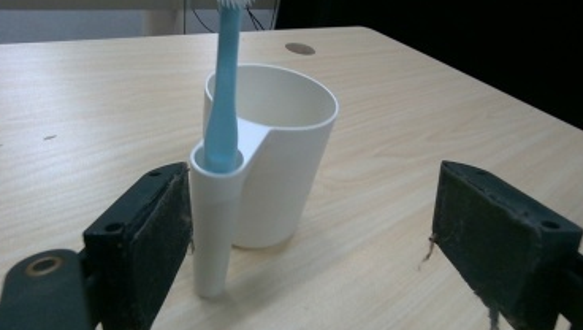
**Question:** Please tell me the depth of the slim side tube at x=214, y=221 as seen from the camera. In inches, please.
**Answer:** The camera is separated from the slim side tube at x=214, y=221 by 5.8 in.

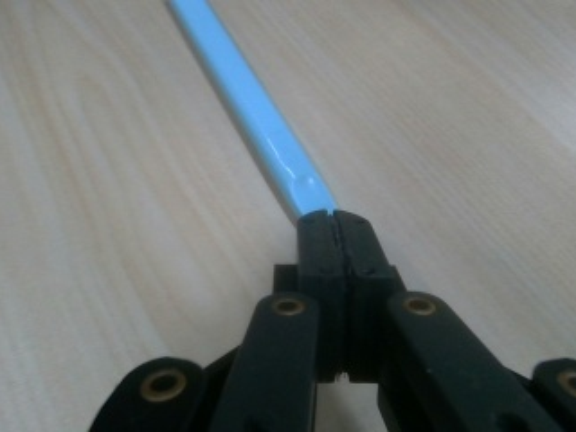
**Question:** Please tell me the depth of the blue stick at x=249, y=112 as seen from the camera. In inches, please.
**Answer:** The camera is separated from the blue stick at x=249, y=112 by 5.1 in.

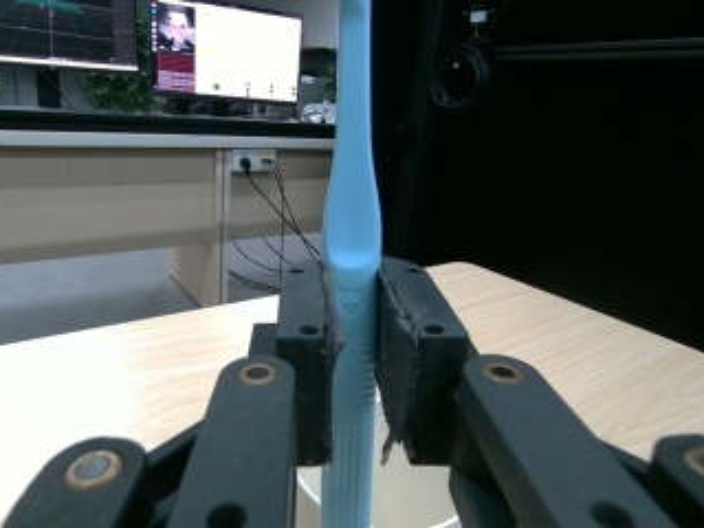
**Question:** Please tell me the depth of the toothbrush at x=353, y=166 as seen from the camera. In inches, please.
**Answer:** The camera is separated from the toothbrush at x=353, y=166 by 3.6 in.

